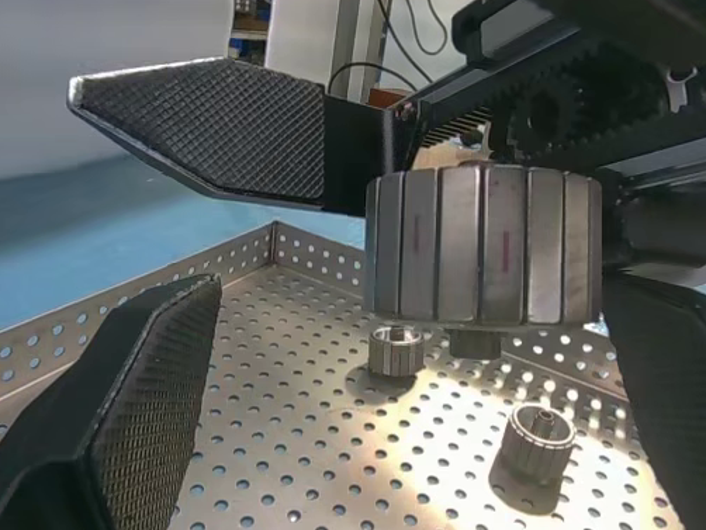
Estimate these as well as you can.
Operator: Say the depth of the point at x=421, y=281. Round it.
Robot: 8 cm
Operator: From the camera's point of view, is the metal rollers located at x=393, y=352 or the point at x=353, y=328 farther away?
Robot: The point at x=353, y=328
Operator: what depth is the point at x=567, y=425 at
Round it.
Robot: 29 cm
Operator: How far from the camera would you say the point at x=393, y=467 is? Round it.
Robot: 28 cm
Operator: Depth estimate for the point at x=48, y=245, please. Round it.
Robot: 44 cm
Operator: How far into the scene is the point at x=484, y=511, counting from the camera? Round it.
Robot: 26 cm
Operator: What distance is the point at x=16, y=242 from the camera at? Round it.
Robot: 43 cm
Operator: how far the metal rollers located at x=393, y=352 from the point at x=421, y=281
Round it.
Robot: 25 cm
